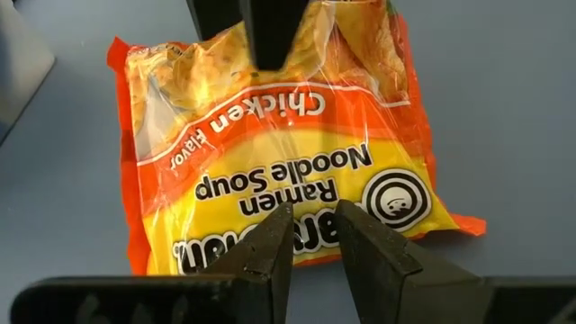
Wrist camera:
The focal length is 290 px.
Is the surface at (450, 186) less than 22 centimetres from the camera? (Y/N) Y
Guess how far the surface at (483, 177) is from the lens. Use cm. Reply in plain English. Looks like 9.8 centimetres.
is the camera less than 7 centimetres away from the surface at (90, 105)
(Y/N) N
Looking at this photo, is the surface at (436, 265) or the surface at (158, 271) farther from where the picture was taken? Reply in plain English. That's the surface at (158, 271).
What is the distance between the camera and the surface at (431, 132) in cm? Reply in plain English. Looks like 10.9 centimetres.
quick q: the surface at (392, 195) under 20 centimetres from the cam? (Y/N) Y
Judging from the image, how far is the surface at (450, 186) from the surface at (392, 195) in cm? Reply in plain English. Roughly 2.0 centimetres.
